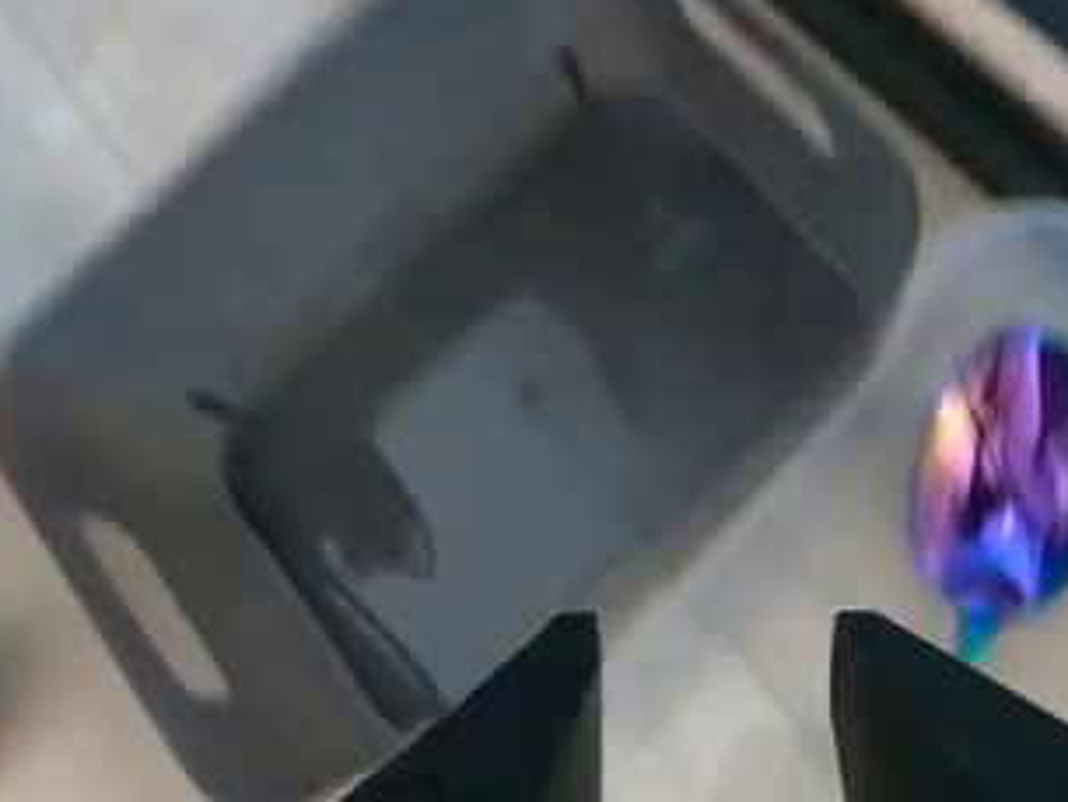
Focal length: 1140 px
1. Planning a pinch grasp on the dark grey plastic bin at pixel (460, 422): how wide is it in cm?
~20.1 cm
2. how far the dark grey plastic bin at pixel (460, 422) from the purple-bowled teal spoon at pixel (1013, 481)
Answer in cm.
~15.4 cm
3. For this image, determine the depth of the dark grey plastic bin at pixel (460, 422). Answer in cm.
~32.7 cm
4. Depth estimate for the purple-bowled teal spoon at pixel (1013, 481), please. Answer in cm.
~25.1 cm
